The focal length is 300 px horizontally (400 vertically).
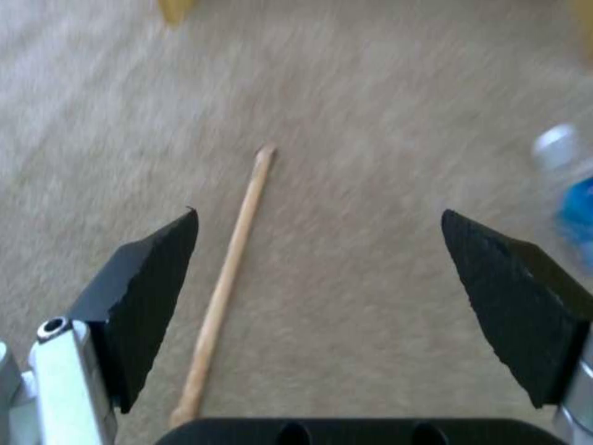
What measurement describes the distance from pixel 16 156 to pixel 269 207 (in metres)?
0.379

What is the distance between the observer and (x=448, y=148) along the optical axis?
1.207 ft

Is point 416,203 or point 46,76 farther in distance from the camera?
point 46,76

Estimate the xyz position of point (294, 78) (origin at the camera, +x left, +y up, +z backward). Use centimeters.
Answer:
(0.4, 16.3, -45.0)

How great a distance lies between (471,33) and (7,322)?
0.679 m

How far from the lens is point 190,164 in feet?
1.268

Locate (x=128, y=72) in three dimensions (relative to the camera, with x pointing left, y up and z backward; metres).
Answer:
(0.282, 0.187, -0.489)

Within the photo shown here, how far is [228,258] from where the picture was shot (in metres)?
0.313

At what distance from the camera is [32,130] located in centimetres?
43.9

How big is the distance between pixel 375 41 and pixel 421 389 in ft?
1.317

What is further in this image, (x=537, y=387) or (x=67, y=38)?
(x=67, y=38)

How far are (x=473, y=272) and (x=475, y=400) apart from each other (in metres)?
0.192

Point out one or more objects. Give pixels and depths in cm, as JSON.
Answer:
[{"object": "stick", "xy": [228, 277], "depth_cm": 30.4}]

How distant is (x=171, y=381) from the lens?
10.58 inches

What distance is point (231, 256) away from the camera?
31.4 cm

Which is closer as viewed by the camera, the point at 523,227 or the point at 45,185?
the point at 523,227

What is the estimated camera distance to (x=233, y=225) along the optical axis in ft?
1.112

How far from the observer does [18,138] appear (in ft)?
1.423
